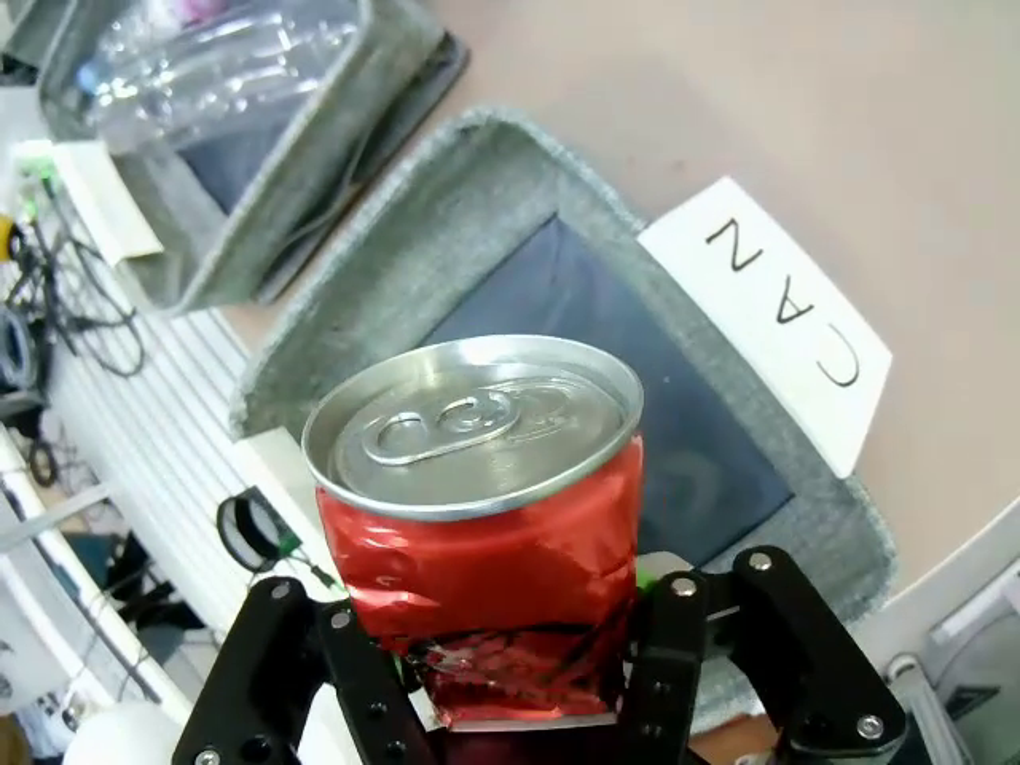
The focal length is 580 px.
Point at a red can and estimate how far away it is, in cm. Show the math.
Position in the image: (475, 462)
Edges: (325, 528), (636, 528)
Span in the image = 636 - 325 = 311 px
True span ≈ 6.1 cm
Depth = focal length · true span / span in the image = 580 · 6.1 / 311 = 11.4 cm
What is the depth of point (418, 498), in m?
0.101
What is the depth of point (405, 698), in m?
0.093
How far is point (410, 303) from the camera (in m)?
0.318
